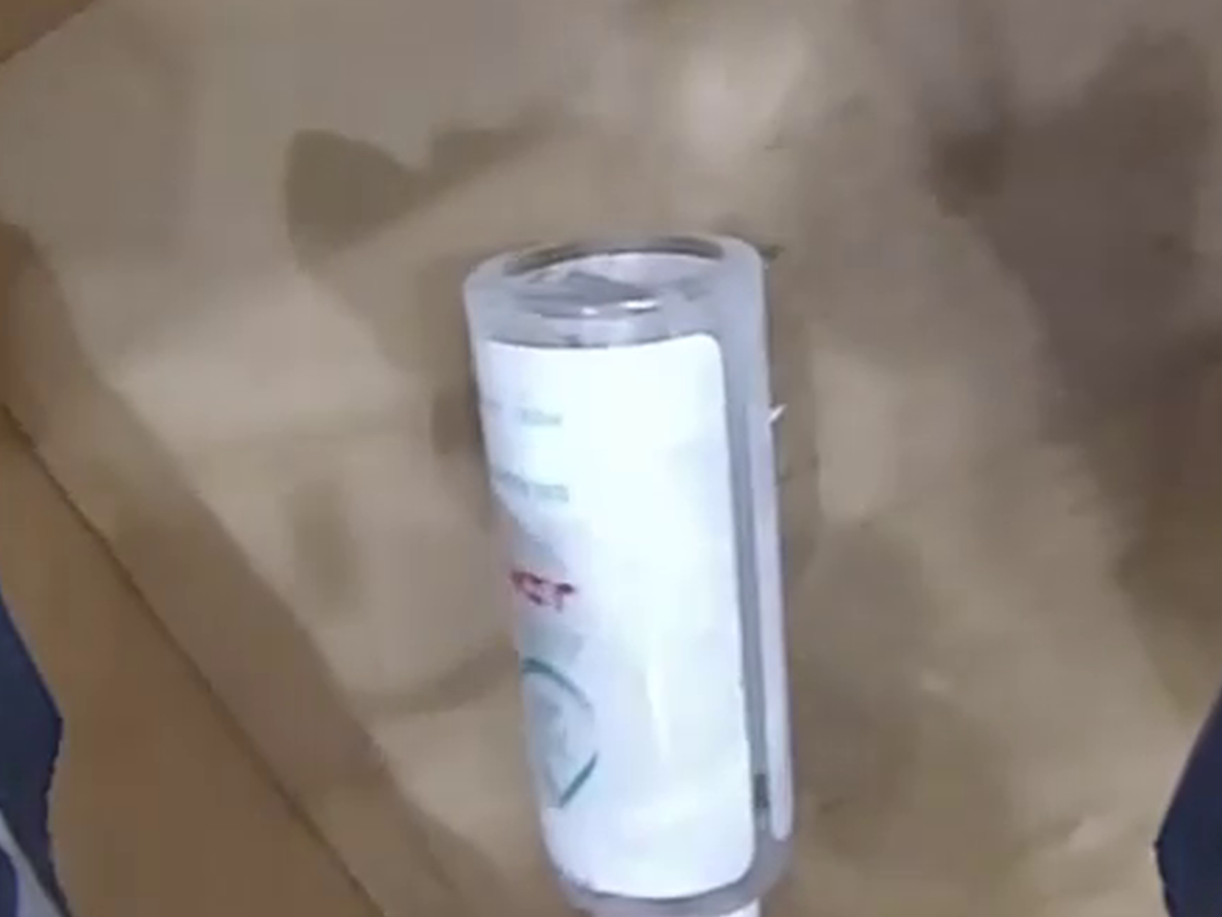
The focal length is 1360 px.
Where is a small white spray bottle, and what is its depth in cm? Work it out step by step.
Pixel: (632, 621)
Edges: (523, 684), (786, 660)
Apparent span = sqrt((786 - 523)^2 + (684 - 660)^2) = 264 px
True span ≈ 3.7 cm
Depth = focal length * true span / apparent span = 1360 * 3.7 / 264 = 19.1 cm
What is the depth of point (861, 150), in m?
0.20
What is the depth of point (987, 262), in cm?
20.6
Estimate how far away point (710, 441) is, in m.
0.18
